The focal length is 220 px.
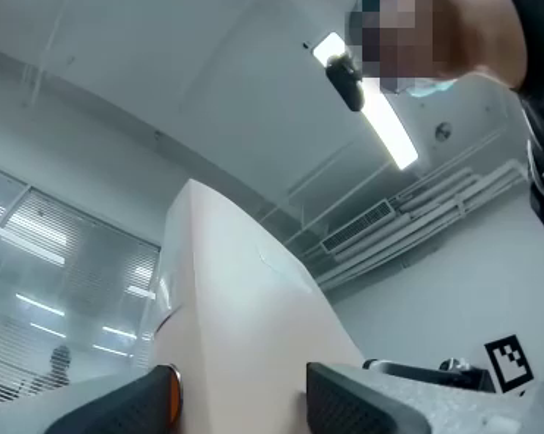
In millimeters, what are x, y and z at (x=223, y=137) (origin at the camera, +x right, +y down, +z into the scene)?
(-464, -804, 2160)

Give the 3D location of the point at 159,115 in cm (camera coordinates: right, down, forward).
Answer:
(-103.3, -100.5, 190.4)

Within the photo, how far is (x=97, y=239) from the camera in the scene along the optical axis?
123.7cm

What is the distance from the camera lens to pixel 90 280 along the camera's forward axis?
1.045m

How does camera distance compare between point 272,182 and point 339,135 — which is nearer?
point 339,135

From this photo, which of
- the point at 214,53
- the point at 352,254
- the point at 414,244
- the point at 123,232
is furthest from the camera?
the point at 352,254

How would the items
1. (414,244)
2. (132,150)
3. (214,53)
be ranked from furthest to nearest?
(414,244), (132,150), (214,53)

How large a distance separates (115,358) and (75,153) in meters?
1.682

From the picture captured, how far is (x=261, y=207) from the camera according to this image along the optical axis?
2.929 m

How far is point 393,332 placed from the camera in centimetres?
220.2

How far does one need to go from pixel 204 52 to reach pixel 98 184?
1.395m

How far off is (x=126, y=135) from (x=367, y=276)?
3376 millimetres

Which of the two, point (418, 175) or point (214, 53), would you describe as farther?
point (418, 175)

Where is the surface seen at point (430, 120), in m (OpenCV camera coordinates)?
(1.635, -1.033, 2.061)

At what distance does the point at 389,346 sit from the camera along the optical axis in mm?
2127

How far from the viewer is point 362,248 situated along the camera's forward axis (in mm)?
2572

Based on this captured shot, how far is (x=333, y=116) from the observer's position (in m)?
2.141

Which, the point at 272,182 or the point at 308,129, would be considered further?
the point at 272,182

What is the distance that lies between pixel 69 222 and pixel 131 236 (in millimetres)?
453

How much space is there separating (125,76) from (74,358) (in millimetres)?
2219

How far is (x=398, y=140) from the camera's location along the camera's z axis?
1646 mm

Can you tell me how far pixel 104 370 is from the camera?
0.798 m

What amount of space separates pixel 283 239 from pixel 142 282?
2028 millimetres
